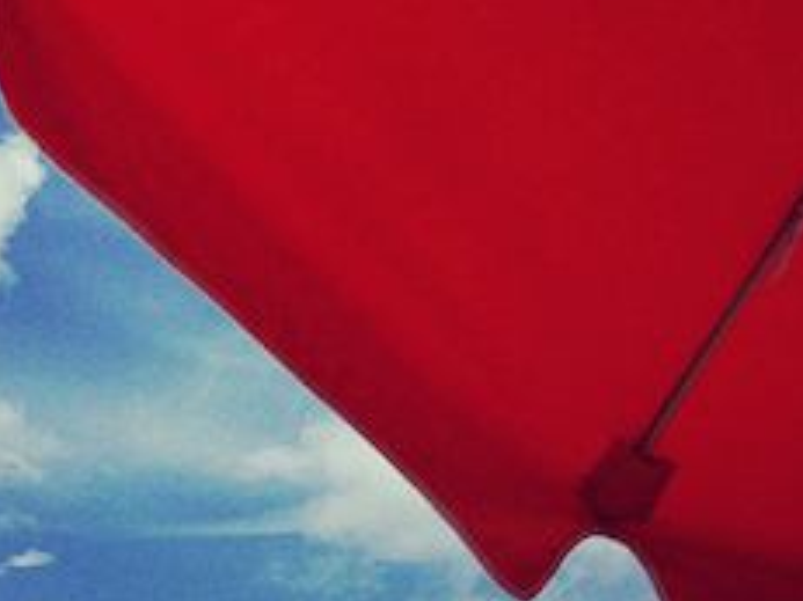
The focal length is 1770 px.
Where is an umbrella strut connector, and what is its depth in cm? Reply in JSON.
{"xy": [627, 484], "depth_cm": 117.1}
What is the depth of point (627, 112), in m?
1.145
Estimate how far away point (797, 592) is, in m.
1.173
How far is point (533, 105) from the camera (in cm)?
114.1
